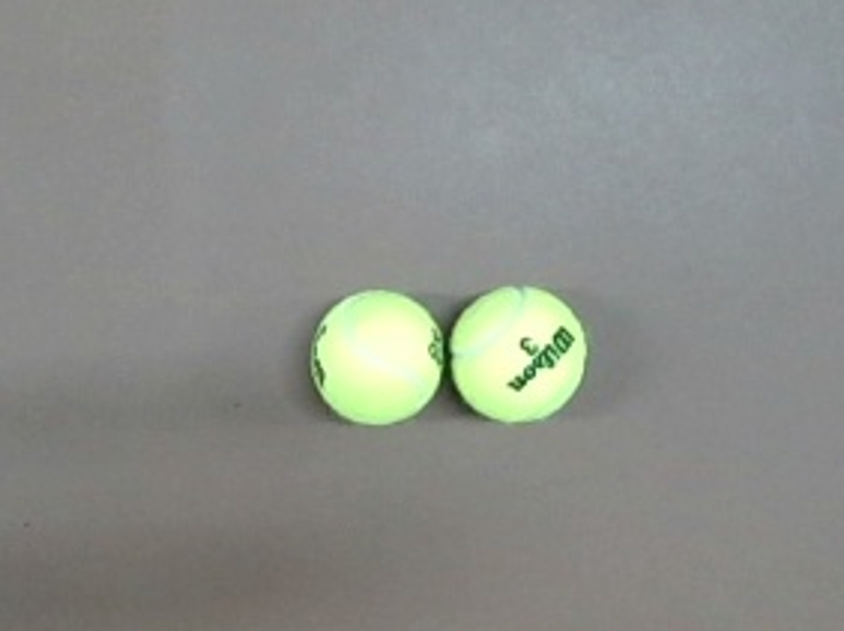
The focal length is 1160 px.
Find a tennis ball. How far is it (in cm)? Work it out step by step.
Pixel: (375, 342)
Endpoints: (312, 357), (444, 357)
Apparent span = 444 - 312 = 132 px
Actual span ≈ 6.5 cm
Distance = focal length · actual span / apparent span = 1160 · 6.5 / 132 = 57.1 cm
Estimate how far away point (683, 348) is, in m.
0.621
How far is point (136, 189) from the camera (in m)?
0.611
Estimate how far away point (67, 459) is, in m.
0.636
